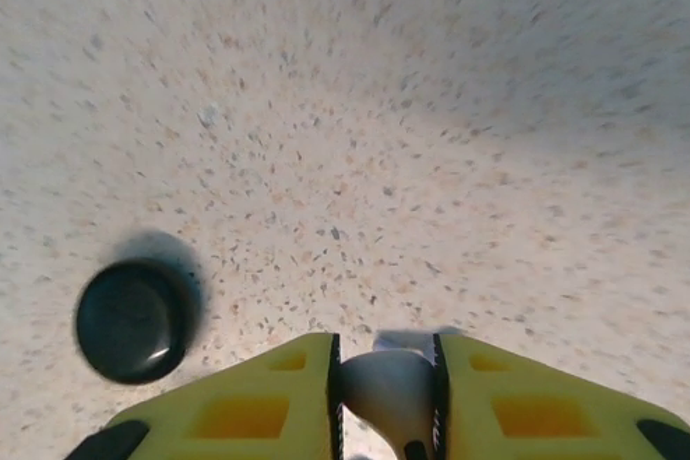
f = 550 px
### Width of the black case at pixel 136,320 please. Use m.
Something like 0.046 m.

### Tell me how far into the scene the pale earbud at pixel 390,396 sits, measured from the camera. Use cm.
8.4 cm or so.

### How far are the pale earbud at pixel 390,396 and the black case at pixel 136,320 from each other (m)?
Around 0.157 m, point to point.

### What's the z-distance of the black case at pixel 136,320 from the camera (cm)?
The depth is 20.7 cm.

